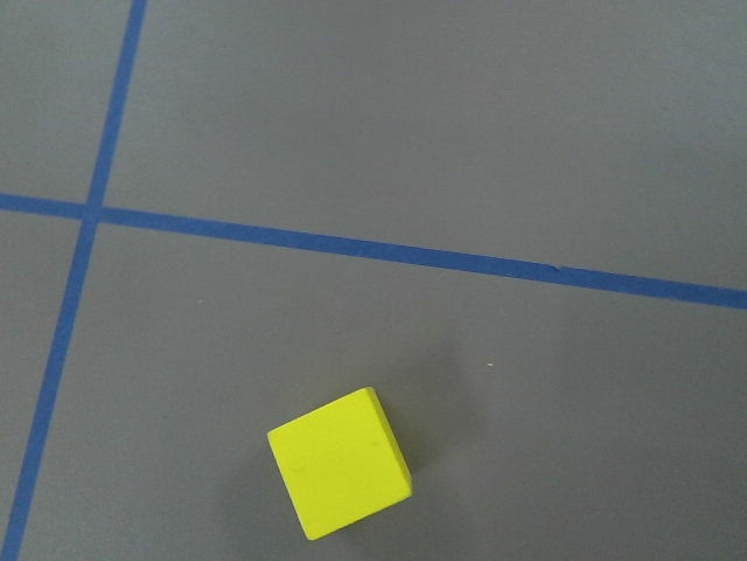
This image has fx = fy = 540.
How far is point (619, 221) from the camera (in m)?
0.284
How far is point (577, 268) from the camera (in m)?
0.279
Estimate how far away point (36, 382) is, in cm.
28.0
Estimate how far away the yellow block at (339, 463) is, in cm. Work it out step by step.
Real span ≈ 4.8 cm
Opposite edges: (286, 486), (395, 439)
Apparent span = √((395 - 286)² + (486 - 439)²) = 119 px
Depth = focal length × real span / apparent span = 540 × 4.8 / 119 = 21.8 cm
